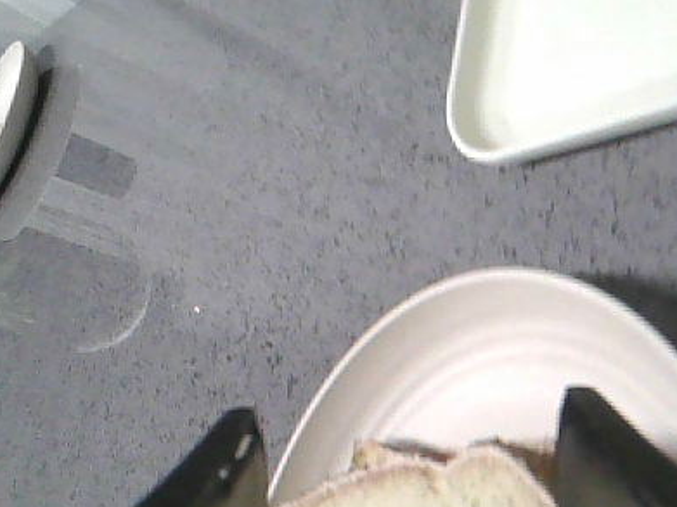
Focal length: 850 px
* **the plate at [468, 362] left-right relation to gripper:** right
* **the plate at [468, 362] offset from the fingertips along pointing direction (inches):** 5
